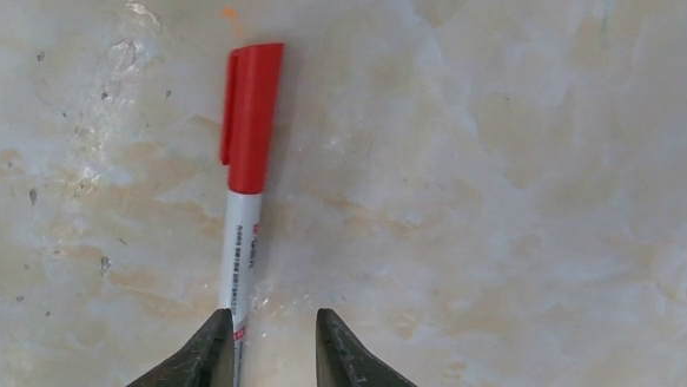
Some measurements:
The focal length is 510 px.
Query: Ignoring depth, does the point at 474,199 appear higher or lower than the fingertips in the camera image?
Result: higher
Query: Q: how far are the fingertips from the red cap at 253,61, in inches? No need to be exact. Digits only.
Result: 3
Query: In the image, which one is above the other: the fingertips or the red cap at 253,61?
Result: the red cap at 253,61
